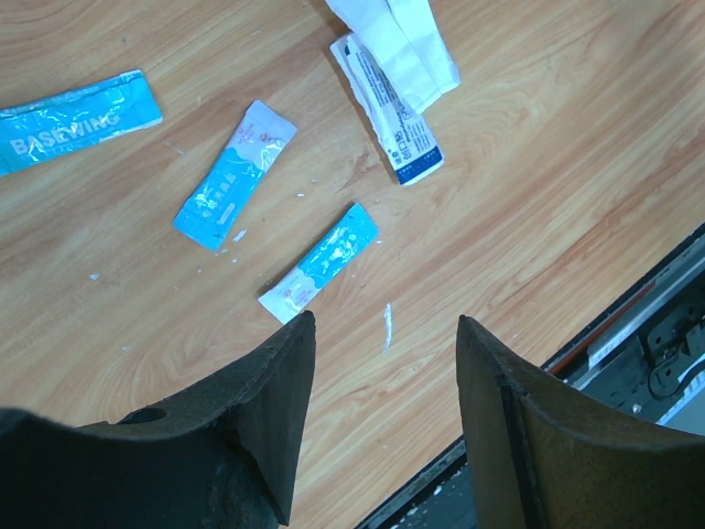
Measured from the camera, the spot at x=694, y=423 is 0.436 meters away.
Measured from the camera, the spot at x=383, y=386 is 0.308 meters away.
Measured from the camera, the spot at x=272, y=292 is 0.262 meters away.
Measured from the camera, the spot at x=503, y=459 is 0.086 meters away.
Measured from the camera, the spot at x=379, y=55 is 0.237 meters away.
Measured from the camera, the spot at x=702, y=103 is 0.334 meters away.
